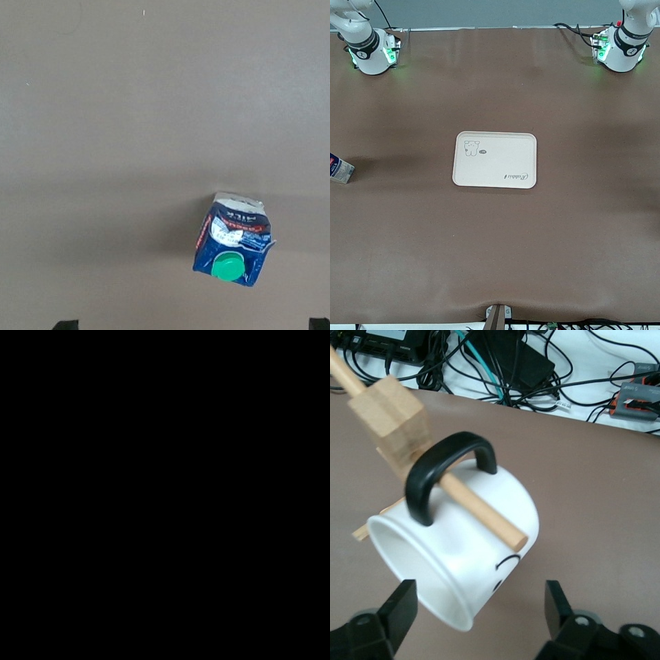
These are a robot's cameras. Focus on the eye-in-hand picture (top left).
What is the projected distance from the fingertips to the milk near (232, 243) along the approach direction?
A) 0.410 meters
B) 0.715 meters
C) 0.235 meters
C
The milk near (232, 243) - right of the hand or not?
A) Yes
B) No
A
